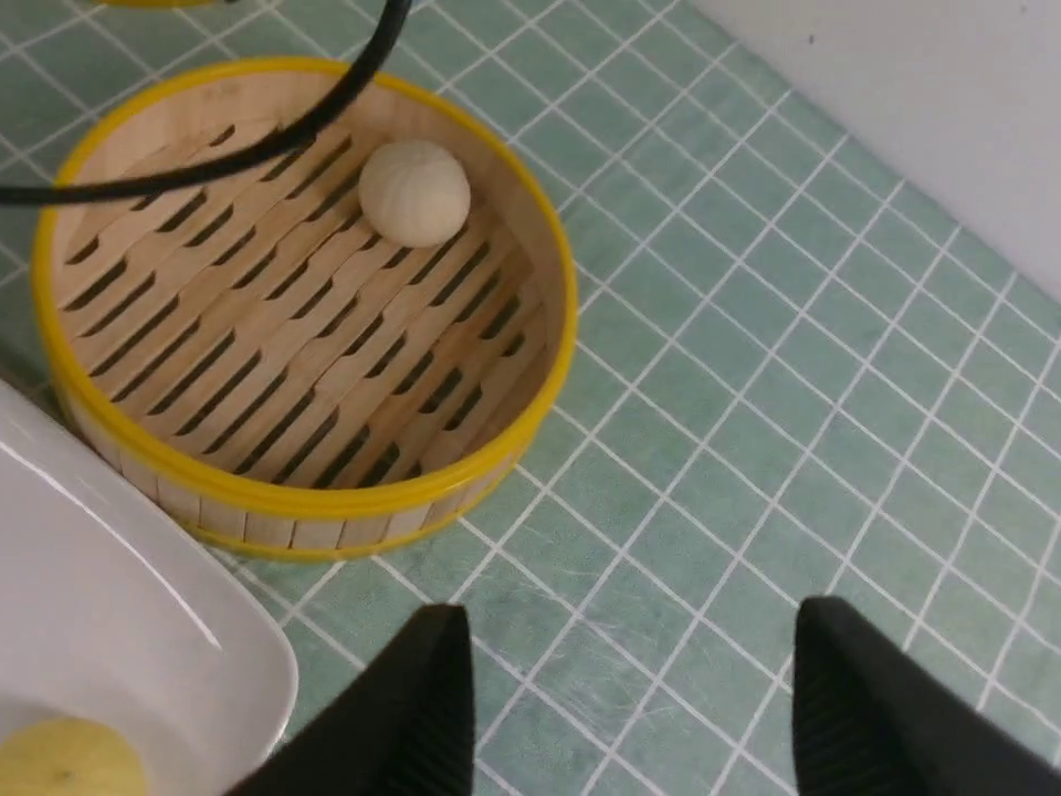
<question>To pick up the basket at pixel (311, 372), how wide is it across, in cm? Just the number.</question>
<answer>22.3</answer>
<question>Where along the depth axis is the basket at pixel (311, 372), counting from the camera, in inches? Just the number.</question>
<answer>17.7</answer>
